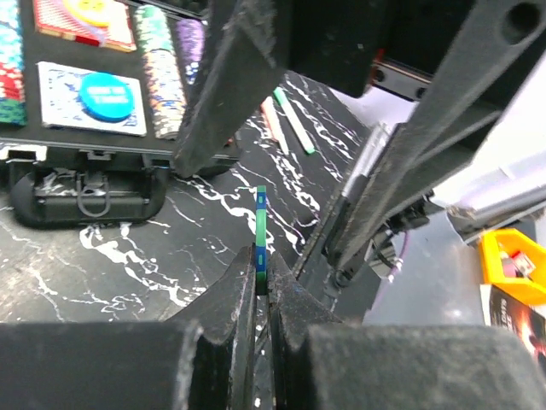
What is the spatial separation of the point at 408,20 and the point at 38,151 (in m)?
0.299

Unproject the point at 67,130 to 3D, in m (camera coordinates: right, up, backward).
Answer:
(-0.184, 0.067, -0.326)

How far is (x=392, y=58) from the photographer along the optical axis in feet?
0.522

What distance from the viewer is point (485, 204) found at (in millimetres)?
735

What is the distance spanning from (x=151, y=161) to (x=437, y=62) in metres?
0.288

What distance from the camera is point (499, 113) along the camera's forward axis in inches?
5.13

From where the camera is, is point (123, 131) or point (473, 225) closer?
point (123, 131)

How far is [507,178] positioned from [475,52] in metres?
0.409

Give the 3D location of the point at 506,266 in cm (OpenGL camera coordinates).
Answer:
(49.0, -12.8, -77.6)

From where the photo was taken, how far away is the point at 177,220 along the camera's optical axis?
0.415 metres

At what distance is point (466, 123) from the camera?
12.5 cm

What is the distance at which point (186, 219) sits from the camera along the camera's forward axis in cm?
42.3

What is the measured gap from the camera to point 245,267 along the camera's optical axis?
0.114 meters

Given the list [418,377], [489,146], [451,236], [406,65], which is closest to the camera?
[418,377]

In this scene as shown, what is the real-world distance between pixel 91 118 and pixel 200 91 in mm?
258

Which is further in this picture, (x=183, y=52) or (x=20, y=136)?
(x=183, y=52)

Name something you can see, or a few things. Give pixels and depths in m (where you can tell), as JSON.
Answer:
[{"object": "blue round chip", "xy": [103, 96], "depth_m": 0.336}, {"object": "card deck", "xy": [66, 90], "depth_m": 0.333}, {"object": "small round green-and-blue chip", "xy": [259, 222]}]

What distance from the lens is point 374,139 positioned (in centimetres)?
74.8
